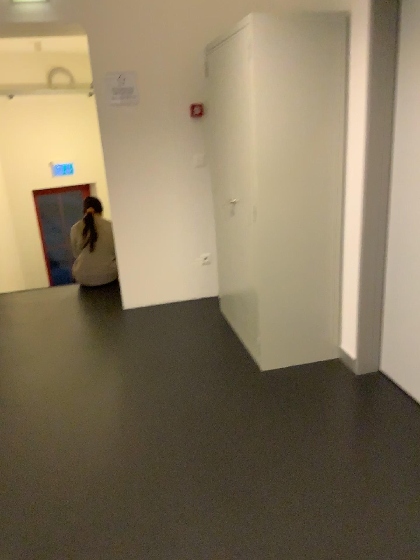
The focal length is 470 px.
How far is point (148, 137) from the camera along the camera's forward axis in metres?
3.54

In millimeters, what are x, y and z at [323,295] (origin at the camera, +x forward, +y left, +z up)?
(2768, -682, -128)

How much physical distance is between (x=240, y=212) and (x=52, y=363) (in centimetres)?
157

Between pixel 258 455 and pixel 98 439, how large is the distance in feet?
2.55

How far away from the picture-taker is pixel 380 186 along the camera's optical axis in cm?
234

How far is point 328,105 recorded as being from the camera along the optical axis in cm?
243

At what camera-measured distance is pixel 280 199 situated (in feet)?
8.21

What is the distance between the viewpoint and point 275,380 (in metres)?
2.69

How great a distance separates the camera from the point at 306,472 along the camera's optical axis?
1.97m

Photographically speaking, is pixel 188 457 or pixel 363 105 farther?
pixel 363 105

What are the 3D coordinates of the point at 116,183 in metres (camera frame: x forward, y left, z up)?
(3.58, 0.72, 0.69)

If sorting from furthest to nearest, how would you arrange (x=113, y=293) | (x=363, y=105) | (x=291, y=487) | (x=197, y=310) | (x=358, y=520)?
(x=113, y=293) → (x=197, y=310) → (x=363, y=105) → (x=291, y=487) → (x=358, y=520)

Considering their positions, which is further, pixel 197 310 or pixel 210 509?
pixel 197 310

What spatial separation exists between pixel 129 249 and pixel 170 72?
4.51ft

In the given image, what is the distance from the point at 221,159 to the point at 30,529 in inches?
85.6

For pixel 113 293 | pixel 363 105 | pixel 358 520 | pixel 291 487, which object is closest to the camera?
pixel 358 520

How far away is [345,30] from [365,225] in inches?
38.5

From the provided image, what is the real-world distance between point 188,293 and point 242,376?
135 cm

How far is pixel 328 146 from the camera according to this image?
8.19 ft

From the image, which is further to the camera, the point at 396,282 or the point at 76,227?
the point at 76,227

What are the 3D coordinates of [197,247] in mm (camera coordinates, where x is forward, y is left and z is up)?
(3885, 102, 222)

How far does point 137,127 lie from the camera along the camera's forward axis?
350 cm

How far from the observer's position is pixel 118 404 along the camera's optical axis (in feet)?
8.36
